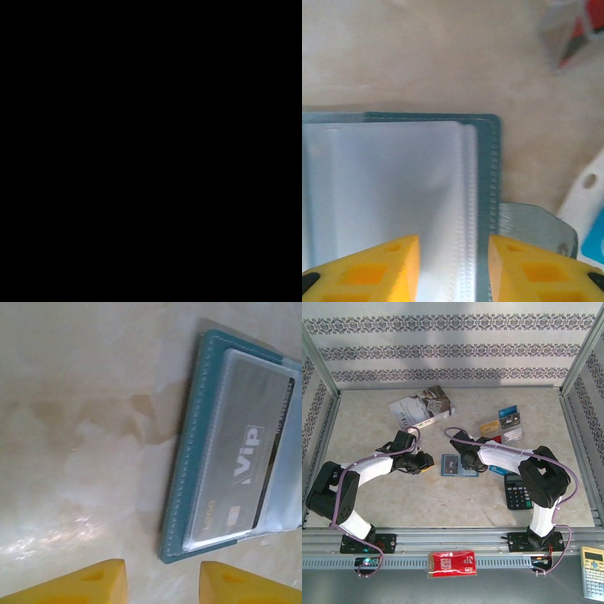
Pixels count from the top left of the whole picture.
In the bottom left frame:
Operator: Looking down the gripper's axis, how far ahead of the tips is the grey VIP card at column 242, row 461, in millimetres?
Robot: The grey VIP card at column 242, row 461 is 77mm ahead.
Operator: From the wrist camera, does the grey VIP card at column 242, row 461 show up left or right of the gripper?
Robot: right
